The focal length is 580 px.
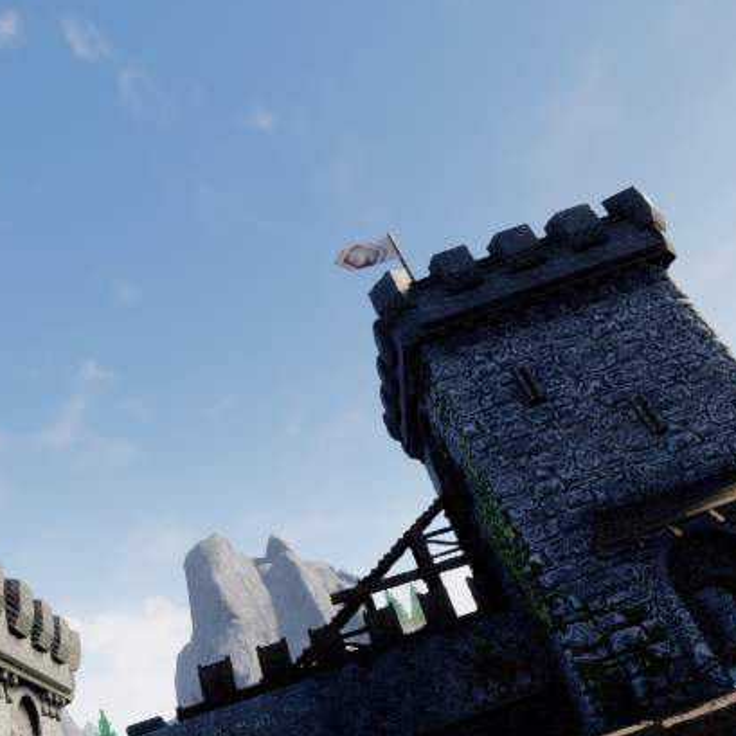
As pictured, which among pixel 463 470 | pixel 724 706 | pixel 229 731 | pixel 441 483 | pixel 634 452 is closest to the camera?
pixel 724 706

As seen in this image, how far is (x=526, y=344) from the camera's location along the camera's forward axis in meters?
22.1

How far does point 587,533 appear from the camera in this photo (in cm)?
1794

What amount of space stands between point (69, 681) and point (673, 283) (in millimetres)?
30612

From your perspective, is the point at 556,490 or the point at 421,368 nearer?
the point at 556,490

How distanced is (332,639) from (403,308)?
1249 cm

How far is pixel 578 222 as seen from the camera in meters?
23.9

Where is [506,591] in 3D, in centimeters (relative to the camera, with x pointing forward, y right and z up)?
(2099, 518, -843)

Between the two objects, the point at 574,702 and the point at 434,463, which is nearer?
the point at 574,702

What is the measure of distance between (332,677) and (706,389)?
52.0 feet

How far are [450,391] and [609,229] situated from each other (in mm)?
9336

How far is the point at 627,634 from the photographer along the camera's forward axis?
16203 mm

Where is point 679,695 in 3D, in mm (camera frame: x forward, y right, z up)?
(15229, 8518, -9012)

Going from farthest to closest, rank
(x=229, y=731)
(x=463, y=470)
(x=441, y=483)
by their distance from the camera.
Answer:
(x=441, y=483)
(x=463, y=470)
(x=229, y=731)

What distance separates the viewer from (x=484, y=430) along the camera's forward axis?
797 inches

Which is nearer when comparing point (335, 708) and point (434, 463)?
point (335, 708)

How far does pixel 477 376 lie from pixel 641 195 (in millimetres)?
9927

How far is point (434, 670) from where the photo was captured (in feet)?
57.4

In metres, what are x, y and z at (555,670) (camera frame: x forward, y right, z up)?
(17.58, 5.96, -9.68)

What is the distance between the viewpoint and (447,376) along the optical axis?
70.9ft

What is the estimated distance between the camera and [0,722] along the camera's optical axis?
16909 millimetres

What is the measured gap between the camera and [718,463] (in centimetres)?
1896

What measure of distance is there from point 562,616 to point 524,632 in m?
2.18
